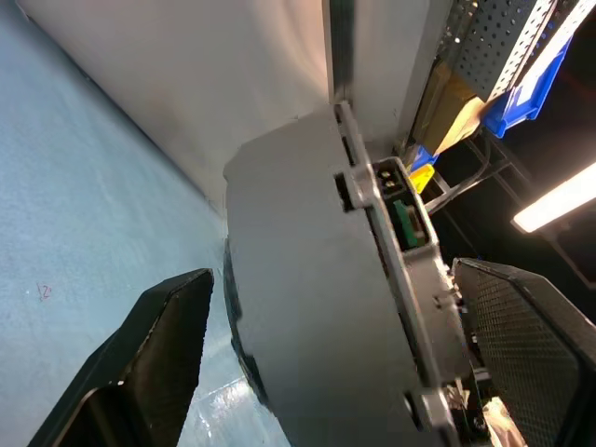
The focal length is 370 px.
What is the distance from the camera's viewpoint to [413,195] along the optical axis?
0.316 feet

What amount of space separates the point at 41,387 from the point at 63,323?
4.2cm

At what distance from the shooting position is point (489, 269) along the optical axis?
84mm

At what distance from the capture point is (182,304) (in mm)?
82

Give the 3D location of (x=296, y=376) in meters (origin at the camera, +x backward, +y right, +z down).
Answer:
(-0.081, -0.001, 0.033)

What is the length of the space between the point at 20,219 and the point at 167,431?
197mm

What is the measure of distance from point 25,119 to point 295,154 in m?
0.287

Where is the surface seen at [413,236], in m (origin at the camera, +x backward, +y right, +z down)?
(-0.091, 0.029, 0.002)

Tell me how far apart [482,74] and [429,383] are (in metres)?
0.640

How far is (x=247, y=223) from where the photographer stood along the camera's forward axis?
0.091 metres

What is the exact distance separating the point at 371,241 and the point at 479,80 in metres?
0.638

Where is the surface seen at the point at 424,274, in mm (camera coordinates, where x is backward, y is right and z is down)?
(-89, 30, 11)

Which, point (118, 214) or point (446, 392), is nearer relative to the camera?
point (446, 392)

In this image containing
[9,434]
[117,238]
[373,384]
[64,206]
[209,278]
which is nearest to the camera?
[373,384]

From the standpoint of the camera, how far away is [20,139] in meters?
0.255

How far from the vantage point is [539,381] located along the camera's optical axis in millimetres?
68

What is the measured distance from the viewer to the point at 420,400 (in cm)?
7.6

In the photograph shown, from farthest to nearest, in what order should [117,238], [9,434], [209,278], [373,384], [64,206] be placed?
1. [117,238]
2. [64,206]
3. [9,434]
4. [209,278]
5. [373,384]

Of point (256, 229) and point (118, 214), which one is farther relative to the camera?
point (118, 214)

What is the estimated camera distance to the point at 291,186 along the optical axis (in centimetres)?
9.2

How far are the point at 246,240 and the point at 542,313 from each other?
63 mm

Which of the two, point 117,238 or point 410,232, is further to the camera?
point 117,238

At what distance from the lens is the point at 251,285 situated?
3.33 inches
